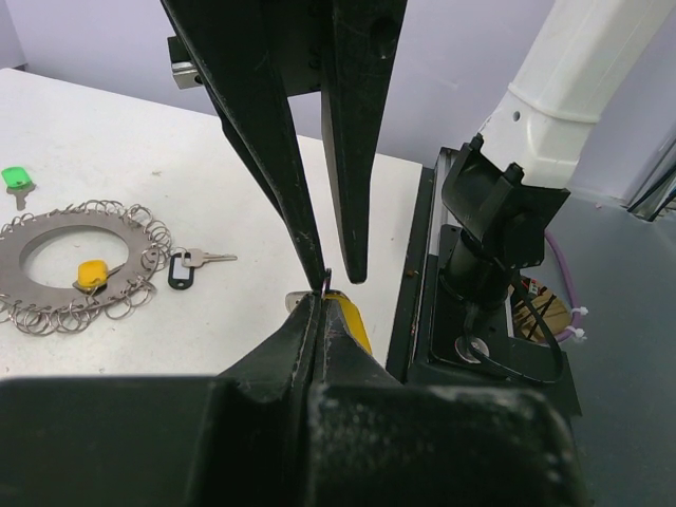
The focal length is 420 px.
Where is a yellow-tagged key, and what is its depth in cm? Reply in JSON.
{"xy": [92, 271], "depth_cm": 36.6}
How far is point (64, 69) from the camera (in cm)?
71.5
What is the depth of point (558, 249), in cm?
49.6
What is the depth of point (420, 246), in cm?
47.1
